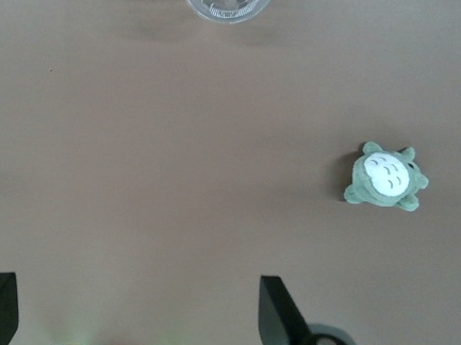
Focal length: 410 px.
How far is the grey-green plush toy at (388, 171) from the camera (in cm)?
54.7
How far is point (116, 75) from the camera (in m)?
0.572
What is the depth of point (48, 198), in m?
0.621
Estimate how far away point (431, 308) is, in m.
0.667
